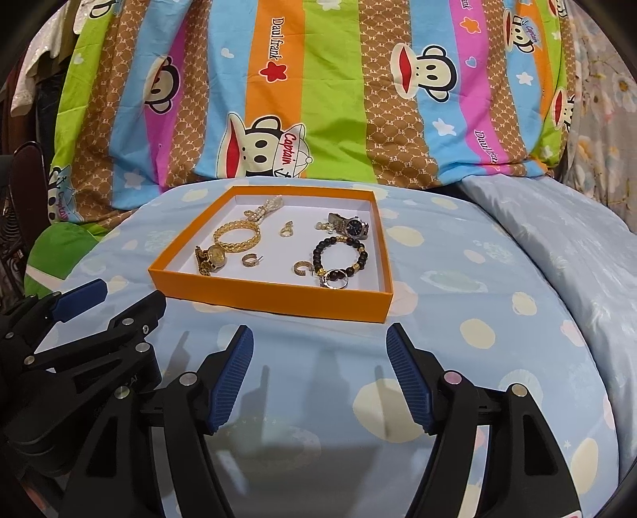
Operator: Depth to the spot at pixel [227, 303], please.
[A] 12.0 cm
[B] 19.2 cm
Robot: [B]
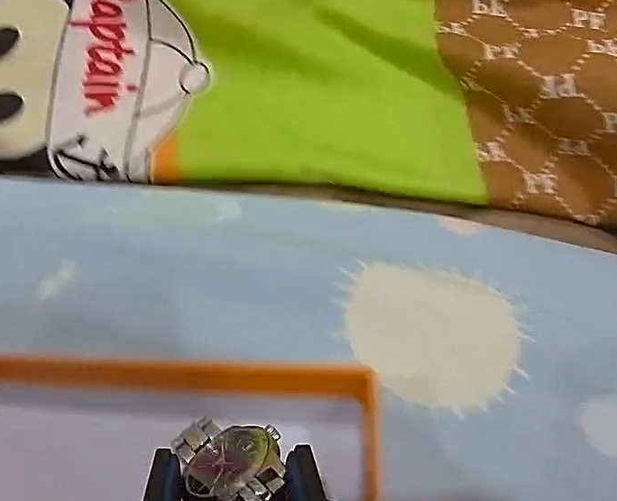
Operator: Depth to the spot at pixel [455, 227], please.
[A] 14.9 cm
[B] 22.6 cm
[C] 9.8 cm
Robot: [B]
